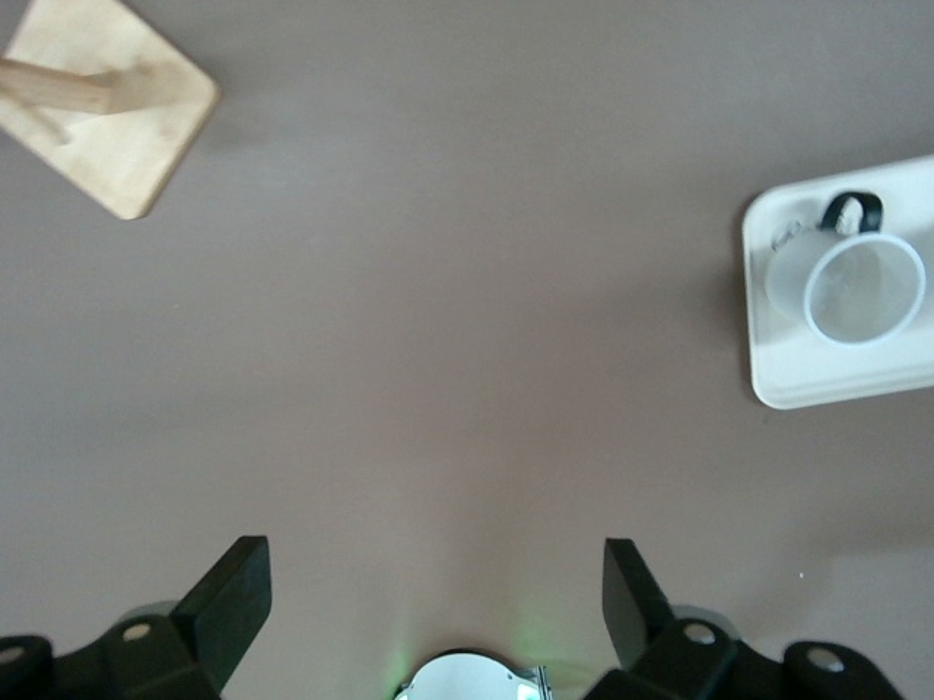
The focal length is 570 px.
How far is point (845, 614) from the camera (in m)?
0.665
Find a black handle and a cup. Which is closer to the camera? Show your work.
Black handle: at (870, 222), depth ≈ 46.5 cm
Cup: at (854, 288), depth ≈ 53.8 cm
Depths: 46.5 < 53.8
Closer to the camera: black handle
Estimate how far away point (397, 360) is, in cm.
58.7
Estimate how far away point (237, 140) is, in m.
0.525
